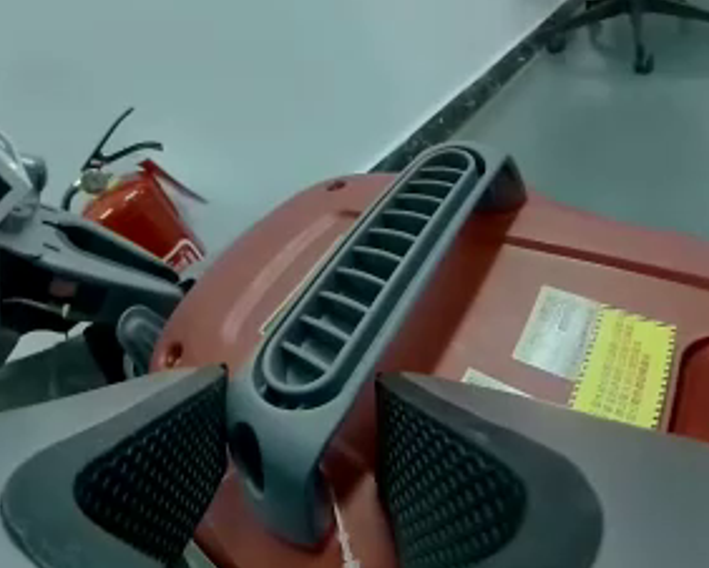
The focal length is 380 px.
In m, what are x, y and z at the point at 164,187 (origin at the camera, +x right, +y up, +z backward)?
(-0.279, 0.133, -0.502)

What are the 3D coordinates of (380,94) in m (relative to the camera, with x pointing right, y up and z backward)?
(0.069, 0.425, -0.792)

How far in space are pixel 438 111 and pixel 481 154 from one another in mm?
927

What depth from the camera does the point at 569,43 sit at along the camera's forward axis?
3.890ft

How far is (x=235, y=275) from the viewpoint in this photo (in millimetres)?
169

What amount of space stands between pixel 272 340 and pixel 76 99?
0.555 metres

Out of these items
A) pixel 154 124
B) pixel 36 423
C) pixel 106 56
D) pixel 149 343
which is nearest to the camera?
pixel 36 423

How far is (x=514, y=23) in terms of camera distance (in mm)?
1064

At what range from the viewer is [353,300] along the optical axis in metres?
0.106

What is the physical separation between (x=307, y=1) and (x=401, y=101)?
34.1cm

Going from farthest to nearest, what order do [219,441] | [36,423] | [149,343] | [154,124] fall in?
[154,124] > [149,343] > [219,441] > [36,423]

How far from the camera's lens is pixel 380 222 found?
114 mm

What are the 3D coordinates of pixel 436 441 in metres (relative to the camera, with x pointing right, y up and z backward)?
(0.019, -0.037, -0.090)

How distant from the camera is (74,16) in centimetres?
35.6

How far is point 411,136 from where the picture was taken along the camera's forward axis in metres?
0.902

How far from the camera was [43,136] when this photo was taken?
407mm

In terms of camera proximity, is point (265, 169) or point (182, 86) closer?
point (182, 86)

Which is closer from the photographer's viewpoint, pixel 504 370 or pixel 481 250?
pixel 504 370

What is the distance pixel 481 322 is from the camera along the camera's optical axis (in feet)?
0.441

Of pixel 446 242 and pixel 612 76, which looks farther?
pixel 612 76
